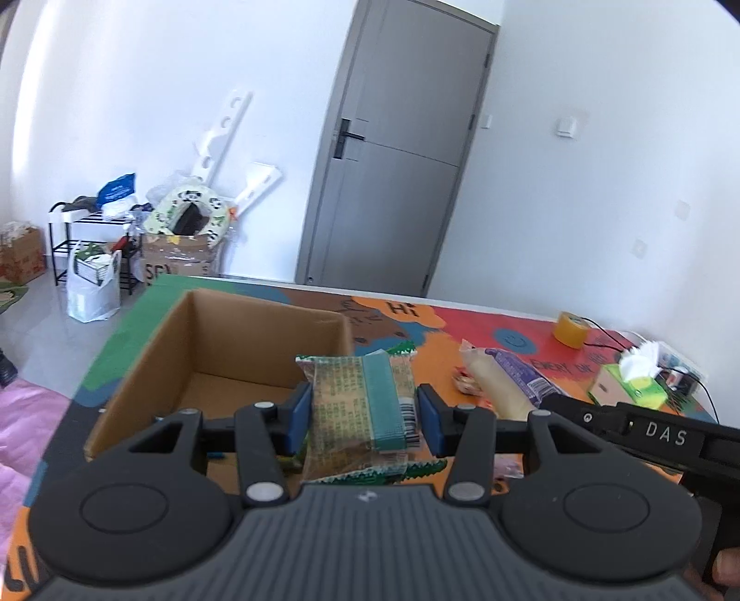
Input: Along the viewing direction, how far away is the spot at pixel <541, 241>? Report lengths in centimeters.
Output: 125.3 cm.
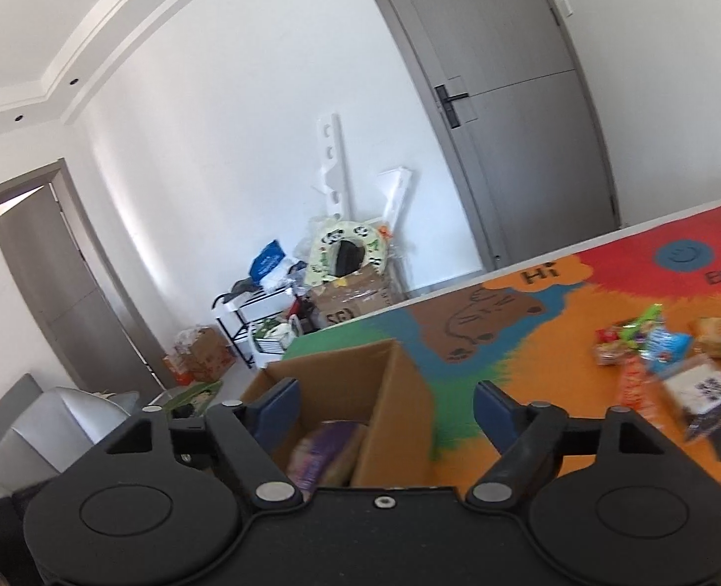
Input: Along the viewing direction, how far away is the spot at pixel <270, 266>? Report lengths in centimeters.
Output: 207.9 cm.
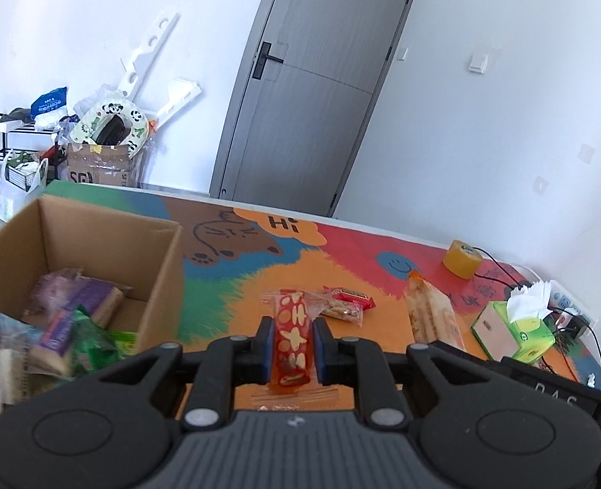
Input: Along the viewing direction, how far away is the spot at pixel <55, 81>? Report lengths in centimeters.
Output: 127.9 cm.
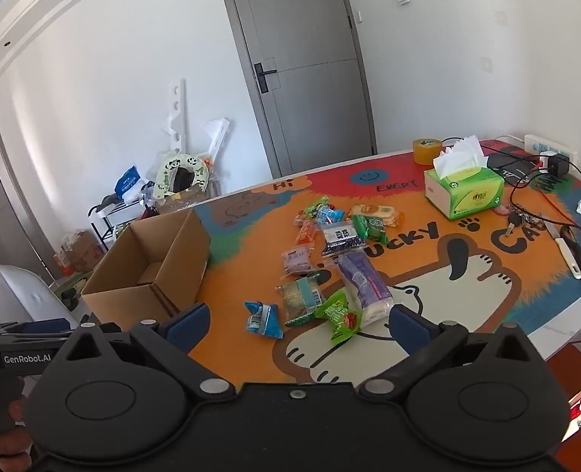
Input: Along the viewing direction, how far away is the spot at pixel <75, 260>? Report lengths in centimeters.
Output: 205.4 cm.
